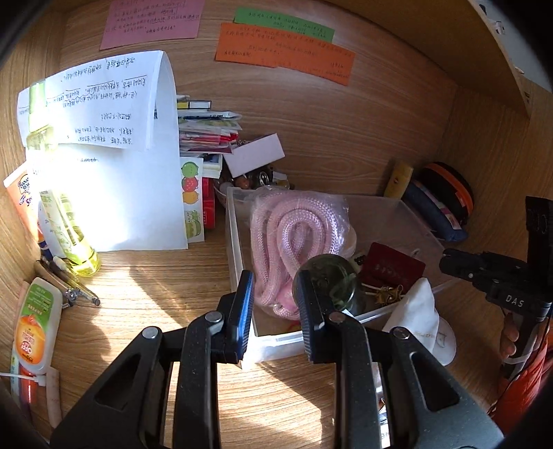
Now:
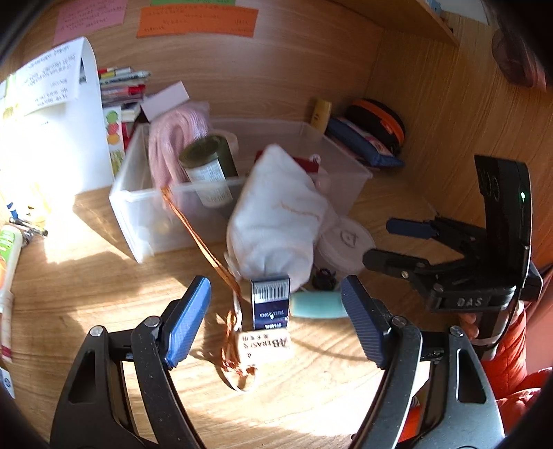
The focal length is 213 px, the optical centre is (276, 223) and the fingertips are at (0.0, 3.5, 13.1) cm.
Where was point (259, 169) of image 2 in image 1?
[410, 305]
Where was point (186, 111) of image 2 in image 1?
[320, 210]
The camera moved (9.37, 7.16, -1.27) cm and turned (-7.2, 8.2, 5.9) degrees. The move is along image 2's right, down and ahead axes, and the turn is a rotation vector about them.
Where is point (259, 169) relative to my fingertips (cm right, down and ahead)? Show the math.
Same point in image 1: (410, 305)
Lens distortion: too large to triangulate
Depth by eye ≈ 15.0 cm
Right of the camera = (x − centre x) × depth ÷ focal length = (259 − 276) × 15.0 ÷ 213 = -1.2 cm
Down from the camera = (y − centre y) × depth ÷ focal length = (169 − 223) × 15.0 ÷ 213 = -3.8 cm
Offset = (right, down, depth) − fingertips = (-1.2, -3.8, 15.0) − (0.0, 3.5, 13.1) = (-1.2, -7.3, 1.9) cm
If I closed now, would that point be between the fingertips? no
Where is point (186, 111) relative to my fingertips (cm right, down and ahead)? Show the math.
Same point in image 1: (320, 210)
Lens distortion: too large to triangulate
Depth by eye ≈ 17.0 cm
Right of the camera ≈ -8.6 cm
Down from the camera ≈ -10.7 cm
Offset = (right, down, depth) − fingertips = (-8.6, -10.7, 17.0) − (0.0, 3.5, 13.1) = (-8.6, -14.2, 3.9) cm
If I closed now, would that point be between the fingertips? no
